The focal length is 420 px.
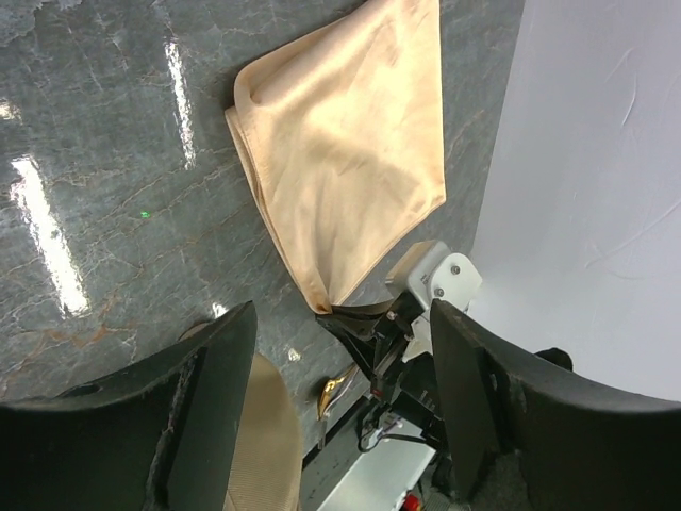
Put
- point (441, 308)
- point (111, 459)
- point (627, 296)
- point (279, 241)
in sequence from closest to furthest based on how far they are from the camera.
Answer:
point (111, 459)
point (441, 308)
point (279, 241)
point (627, 296)

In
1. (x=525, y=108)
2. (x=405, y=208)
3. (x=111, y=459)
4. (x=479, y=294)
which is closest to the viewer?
(x=111, y=459)

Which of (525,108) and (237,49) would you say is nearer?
(237,49)

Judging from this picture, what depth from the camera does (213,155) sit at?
244mm

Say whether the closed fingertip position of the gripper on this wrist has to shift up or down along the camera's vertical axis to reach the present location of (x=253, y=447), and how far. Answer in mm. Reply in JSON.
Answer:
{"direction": "down", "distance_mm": 93}

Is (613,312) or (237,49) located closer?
(237,49)

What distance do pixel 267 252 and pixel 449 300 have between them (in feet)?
0.456

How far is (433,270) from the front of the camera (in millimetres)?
247

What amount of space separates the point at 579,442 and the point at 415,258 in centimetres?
20.5

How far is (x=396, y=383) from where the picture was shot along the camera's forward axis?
29.3cm

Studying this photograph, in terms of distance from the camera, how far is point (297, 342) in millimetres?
389

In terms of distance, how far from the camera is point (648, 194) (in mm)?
604

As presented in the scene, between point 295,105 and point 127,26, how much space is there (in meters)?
0.113

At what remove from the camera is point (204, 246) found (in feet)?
0.861

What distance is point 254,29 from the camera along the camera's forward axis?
0.779 feet

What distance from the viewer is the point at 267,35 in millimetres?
246

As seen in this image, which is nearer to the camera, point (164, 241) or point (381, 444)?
point (164, 241)

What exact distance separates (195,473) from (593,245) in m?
0.736

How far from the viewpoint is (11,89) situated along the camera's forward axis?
159mm

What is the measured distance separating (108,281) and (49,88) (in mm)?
95

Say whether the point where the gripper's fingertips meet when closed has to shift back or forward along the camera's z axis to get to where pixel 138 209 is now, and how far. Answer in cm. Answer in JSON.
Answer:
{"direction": "forward", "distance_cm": 6.8}

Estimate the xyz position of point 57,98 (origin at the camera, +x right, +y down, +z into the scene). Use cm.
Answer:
(-12.0, -6.6, 17.2)

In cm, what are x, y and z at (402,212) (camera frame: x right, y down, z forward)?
(5.9, -4.7, 44.1)

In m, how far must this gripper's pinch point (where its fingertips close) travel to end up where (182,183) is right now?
0.137

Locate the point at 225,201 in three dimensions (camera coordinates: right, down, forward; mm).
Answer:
(-77, -35, 263)

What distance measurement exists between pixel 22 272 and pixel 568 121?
680 mm

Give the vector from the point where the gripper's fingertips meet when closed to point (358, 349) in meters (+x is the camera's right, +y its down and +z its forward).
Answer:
(0.011, 0.062, 0.214)
